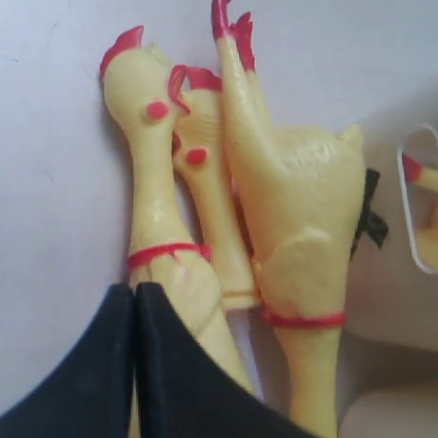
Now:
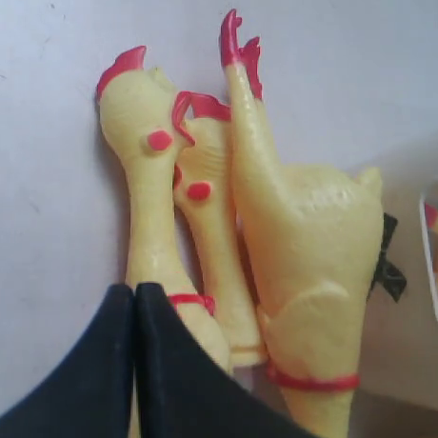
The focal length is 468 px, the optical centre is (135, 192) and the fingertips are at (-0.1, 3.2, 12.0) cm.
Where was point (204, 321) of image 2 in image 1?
[200, 265]
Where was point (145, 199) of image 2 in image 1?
[146, 163]
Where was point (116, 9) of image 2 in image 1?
out of view
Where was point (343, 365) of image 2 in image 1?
[328, 304]
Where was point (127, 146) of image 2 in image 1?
[128, 117]
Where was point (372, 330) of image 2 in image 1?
[359, 277]
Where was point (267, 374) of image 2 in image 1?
[261, 317]
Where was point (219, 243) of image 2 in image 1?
[216, 202]
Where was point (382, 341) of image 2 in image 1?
[370, 287]
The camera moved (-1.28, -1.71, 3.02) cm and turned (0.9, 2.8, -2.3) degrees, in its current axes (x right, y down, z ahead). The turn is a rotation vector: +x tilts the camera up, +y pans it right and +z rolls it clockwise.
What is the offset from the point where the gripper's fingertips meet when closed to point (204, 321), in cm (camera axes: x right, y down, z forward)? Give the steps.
Same point in image 1: (200, 265)
Lens distortion: small
Without the rotation = (200, 265) rotated by (-0.9, -2.8, 2.3) degrees = (174, 274)
Disparity in y = 274 - 321 = -47 px
Pixels from centre = 274 - 192 = 82 px
Depth = (focal length · move down - pixels from centre · move ahead) / disparity = (468 · (-1.71) - 82 · 3.02) / (-47) = (-800.28 - 247.64) / (-47) = -1047.92 / (-47) = 22.3 cm
Right of the camera = (x - centre x) · depth / focal length = (204 - 135) · 22.3 / 468 = 3.3 cm
Down from the camera = (y - centre y) · depth / focal length = (321 - 192) · 22.3 / 468 = 6.1 cm
From the fingertips = (right, down, depth) - fingertips = (3.3, 6.1, 22.3) - (-0.1, 3.2, 12.0) = (3.4, 2.9, 10.3) cm
Between the fingers? no
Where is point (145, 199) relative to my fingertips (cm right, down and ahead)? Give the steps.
Same point in image 1: (146, 163)
Lens distortion: small
Without the rotation = (146, 163) rotated by (-0.9, -2.8, 2.3) degrees = (124, 170)
Disparity in y = 170 - 199 = -29 px
Pixels from centre = 170 - 192 = -22 px
Depth = (focal length · move down - pixels from centre · move ahead) / disparity = (468 · (-1.71) - (-22) · 3.02) / (-29) = (-800.28 - (-66.44)) / (-29) = -733.84 / (-29) = 25.3 cm
Right of the camera = (x - centre x) · depth / focal length = (145 - 135) · 25.3 / 468 = 0.5 cm
Down from the camera = (y - centre y) · depth / focal length = (199 - 192) · 25.3 / 468 = 0.4 cm
From the fingertips = (right, down, depth) - fingertips = (0.5, 0.4, 25.3) - (-0.1, 3.2, 12.0) = (0.6, -2.8, 13.3) cm
Between the fingers? no
